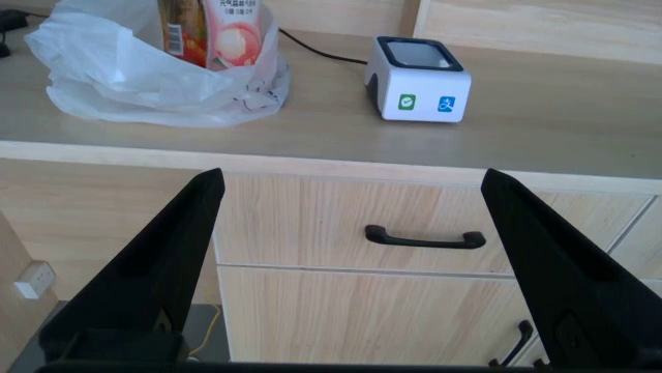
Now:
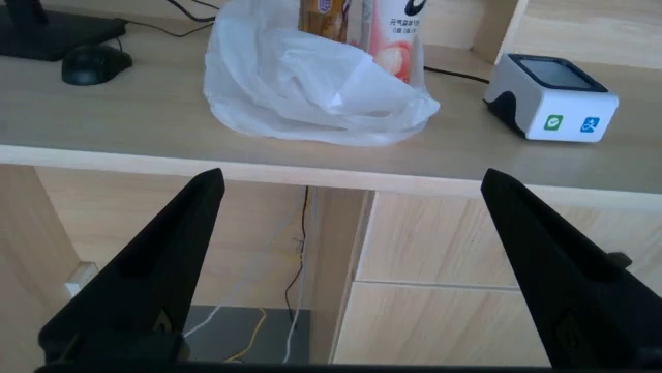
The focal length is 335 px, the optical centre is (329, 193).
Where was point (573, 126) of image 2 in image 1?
[429, 106]
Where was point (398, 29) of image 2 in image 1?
[230, 10]
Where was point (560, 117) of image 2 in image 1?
[412, 96]
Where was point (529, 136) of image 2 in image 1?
[385, 116]
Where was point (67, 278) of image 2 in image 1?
[17, 277]
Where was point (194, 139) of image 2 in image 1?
[30, 124]
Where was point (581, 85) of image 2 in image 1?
[439, 65]
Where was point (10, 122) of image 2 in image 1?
out of view
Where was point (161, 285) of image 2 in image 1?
on the gripper
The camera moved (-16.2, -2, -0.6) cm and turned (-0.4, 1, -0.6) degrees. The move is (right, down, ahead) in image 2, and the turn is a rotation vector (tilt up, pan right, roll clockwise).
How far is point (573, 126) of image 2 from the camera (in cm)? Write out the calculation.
Match in image 1: (429, 106)
Lens distortion: small
Without the rotation = (429, 106) rotated by (0.4, -1, 0.6) degrees = (424, 105)
Disparity in x = 424 - 573 = -149 px
Pixels from centre = 424 - 329 = 95 px
Depth = (focal length * move right - pixels from centre * move ahead) / disparity = (335 * (-16.2) - 95 * (-0.6)) / (-149) = (-5427 - (-57)) / (-149) = -5370 / (-149) = 36.0 cm
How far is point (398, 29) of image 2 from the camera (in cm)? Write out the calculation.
Match in image 1: (230, 10)
Lens distortion: small
Without the rotation = (230, 10) rotated by (0.4, -1, 0.6) degrees = (225, 5)
Disparity in x = 225 - 398 = -173 px
Pixels from centre = 225 - 329 = -104 px
Depth = (focal length * move right - pixels from centre * move ahead) / disparity = (335 * (-16.2) - (-104) * (-0.6)) / (-173) = (-5427 - 62.4) / (-173) = -5489.4 / (-173) = 31.7 cm
